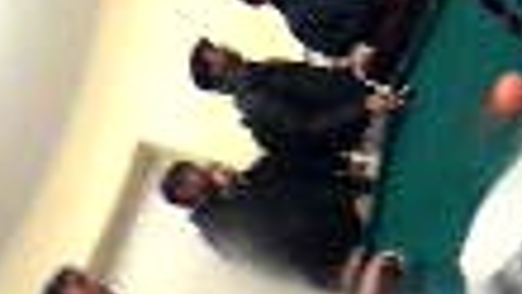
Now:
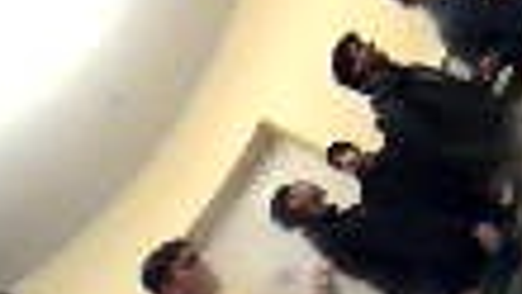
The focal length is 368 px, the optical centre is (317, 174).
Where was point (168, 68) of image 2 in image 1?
[37, 102]
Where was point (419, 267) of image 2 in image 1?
[302, 245]
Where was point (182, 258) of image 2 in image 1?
[71, 281]
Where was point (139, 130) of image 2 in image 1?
[18, 170]
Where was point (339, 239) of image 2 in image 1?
[223, 232]
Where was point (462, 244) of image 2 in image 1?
[337, 216]
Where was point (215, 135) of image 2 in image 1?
[96, 162]
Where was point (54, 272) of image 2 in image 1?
out of view
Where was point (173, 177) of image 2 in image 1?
[61, 214]
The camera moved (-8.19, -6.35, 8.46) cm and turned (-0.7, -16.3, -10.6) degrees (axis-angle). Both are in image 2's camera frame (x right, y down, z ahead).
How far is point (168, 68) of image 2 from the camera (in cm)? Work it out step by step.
Same point in image 1: (37, 102)
Lens distortion: too large to triangulate
Estimated depth ≈ 326.2 cm
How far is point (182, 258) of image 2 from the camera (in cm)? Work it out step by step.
Same point in image 1: (71, 281)
Lens distortion: too large to triangulate
Estimated depth ≈ 123.0 cm
